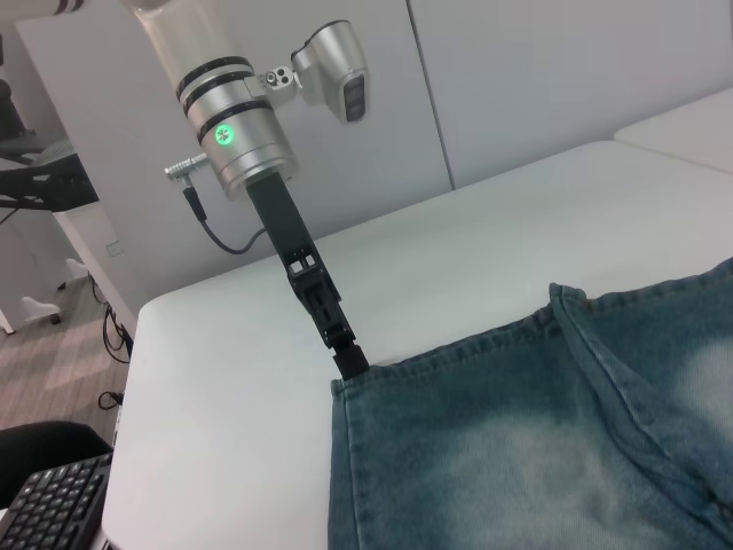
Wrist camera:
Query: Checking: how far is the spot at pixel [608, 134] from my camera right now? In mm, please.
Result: It's roughly 904 millimeters from the lens.
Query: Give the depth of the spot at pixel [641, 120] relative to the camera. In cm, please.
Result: The camera is 90.7 centimeters from the spot at pixel [641, 120].
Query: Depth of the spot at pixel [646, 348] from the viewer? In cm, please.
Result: Roughly 44.7 centimeters.
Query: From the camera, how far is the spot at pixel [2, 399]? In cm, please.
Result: Its depth is about 226.9 centimeters.
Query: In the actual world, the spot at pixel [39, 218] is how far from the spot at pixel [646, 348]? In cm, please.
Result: roughly 286.2 centimeters
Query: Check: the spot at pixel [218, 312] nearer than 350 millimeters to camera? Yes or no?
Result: No
